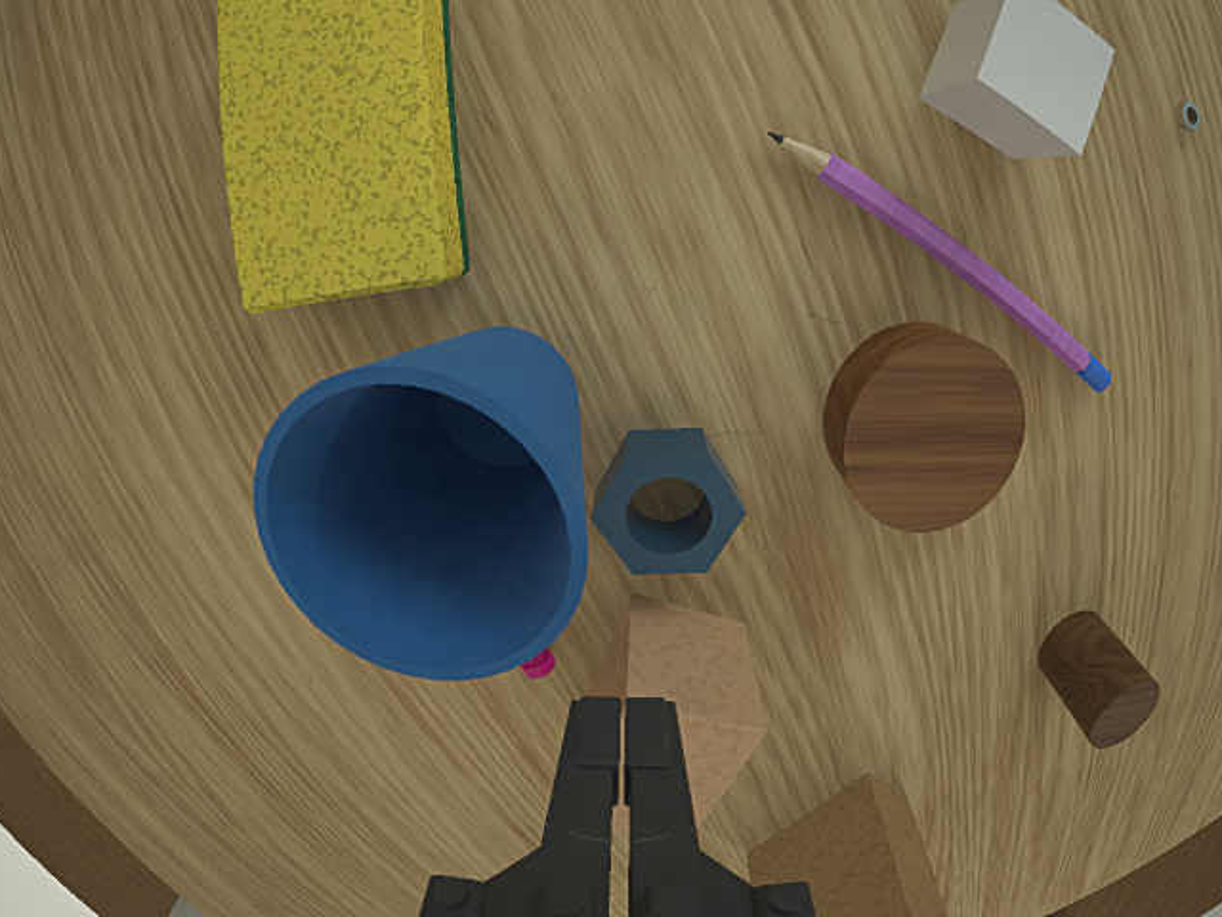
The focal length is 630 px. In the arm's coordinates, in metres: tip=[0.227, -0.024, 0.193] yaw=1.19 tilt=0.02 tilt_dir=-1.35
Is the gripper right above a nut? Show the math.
Nut: pixel (674, 537)
Where the gripper would land: (632, 489)
Offset right in the picture ~ 0.014 m
Offset up in the picture ~ -0.011 m
Picture right, in the arm's axes = (cos(yaw), sin(yaw)) = (cos(1.19), sin(1.19)) = (0.372, 0.928)
Picture up, in the arm's axes = (-sin(yaw), cos(yaw)) = (-0.928, 0.372)
Move = offset right * picture right + offset up * picture up = 0.014 * (0.372, 0.928) + (-0.011) * (-0.928, 0.372) = (0.015, 0.009) m
New position = tip + move = (0.227, -0.024) + (0.015, 0.009) = (0.242, -0.015) m
Length of the move = sqrt(0.015**2 + 0.009**2) = 0.017 m
Lined up (within 0.02 m)? 0.017 < 0.02, so yes
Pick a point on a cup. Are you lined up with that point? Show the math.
Cup: pixel (432, 505)
Where the gripper would land: (632, 489)
Offset right in the picture ~ -0.053 m
Offset up in the picture ~ 0.010 m (measured parallel to the ground, though from here the point appears below the landing spot)
Picture right, in the arm's axes = (cos(yaw), sin(yaw)) = (cos(1.19), sin(1.19)) = (0.372, 0.928)
Picture up, in the arm's axes = (-sin(yaw), cos(yaw)) = (-0.928, 0.372)
Move = offset right * picture right + offset up * picture up = -0.053 * (0.372, 0.928) + 0.010 * (-0.928, 0.372) = (-0.029, -0.045) m
New position = tip + move = (0.227, -0.024) + (-0.029, -0.045) = (0.198, -0.069) m
Length of the move = sqrt((-0.029)**2 + (-0.045)**2) = 0.054 m
Lined up (within 0.02 m)? 0.054 >= 0.02, so no
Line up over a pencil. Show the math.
Pencil: pixel (949, 256)
Where the gripper would land: (632, 489)
Offset right in the picture ~ 0.090 m
Offset up in the picture ~ 0.078 m
Picture right, in the arm's axes = (cos(yaw), sin(yaw)) = (cos(1.19), sin(1.19)) = (0.372, 0.928)
Picture up, in the arm's axes = (-sin(yaw), cos(yaw)) = (-0.928, 0.372)
Move = offset right * picture right + offset up * picture up = 0.090 * (0.372, 0.928) + 0.078 * (-0.928, 0.372) = (-0.039, 0.113) m
New position = tip + move = (0.227, -0.024) + (-0.039, 0.113) = (0.188, 0.089) m
Length of the move = sqrt((-0.039)**2 + 0.113**2) = 0.120 m
Lined up already (within 0.02 m)? 0.120 >= 0.02, so no
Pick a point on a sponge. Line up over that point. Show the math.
Sponge: pixel (338, 148)
Where the gripper would land: (632, 489)
Offset right in the picture ~ -0.074 m
Offset up in the picture ~ 0.105 m
Picture right, in the arm's axes = (cos(yaw), sin(yaw)) = (cos(1.19), sin(1.19)) = (0.372, 0.928)
Picture up, in the arm's axes = (-sin(yaw), cos(yaw)) = (-0.928, 0.372)
Move = offset right * picture right + offset up * picture up = -0.074 * (0.372, 0.928) + 0.105 * (-0.928, 0.372) = (-0.125, -0.030) m
New position = tip + move = (0.227, -0.024) + (-0.125, -0.030) = (0.102, -0.054) m
Length of the move = sqrt((-0.125)**2 + (-0.030)**2) = 0.129 m
Lined up already (within 0.02 m)? 0.129 >= 0.02, so no
